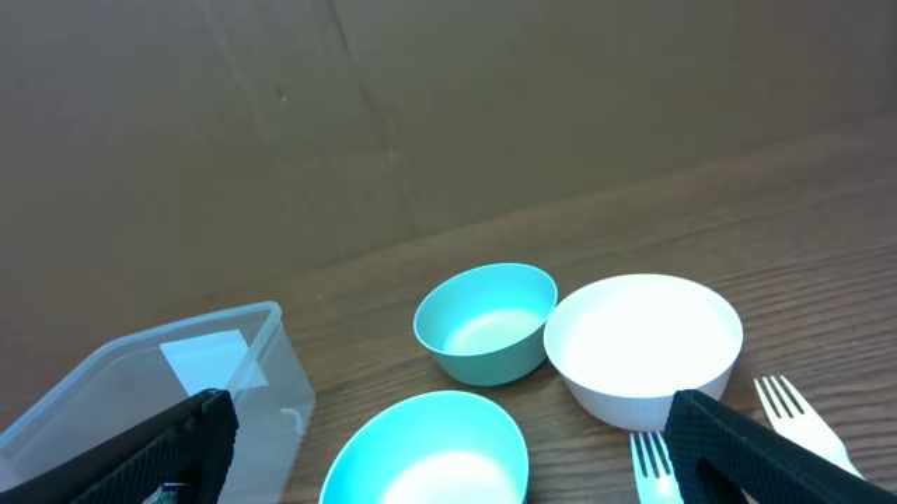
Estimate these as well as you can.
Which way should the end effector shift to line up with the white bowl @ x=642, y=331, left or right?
My answer: right.

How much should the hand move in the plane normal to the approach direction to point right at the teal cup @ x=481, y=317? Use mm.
The alignment correction needed for the teal cup @ x=481, y=317 in the tool frame is 33 mm right and 164 mm down.

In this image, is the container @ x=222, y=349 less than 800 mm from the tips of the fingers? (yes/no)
Yes.

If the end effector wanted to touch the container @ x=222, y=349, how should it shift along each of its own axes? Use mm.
The TCP reaches the container @ x=222, y=349 after a tool-frame translation of 194 mm left, 170 mm down and 247 mm forward.

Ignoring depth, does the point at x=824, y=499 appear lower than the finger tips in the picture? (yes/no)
Yes.

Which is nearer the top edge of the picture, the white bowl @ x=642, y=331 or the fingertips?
The white bowl @ x=642, y=331 is nearer the top of the picture than the fingertips.

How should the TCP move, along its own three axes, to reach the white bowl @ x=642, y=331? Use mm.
The gripper should go 143 mm right, 120 mm down and 206 mm forward.

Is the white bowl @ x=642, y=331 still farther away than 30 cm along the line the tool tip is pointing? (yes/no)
No.

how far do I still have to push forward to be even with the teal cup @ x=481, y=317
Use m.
Estimated 0.292 m.

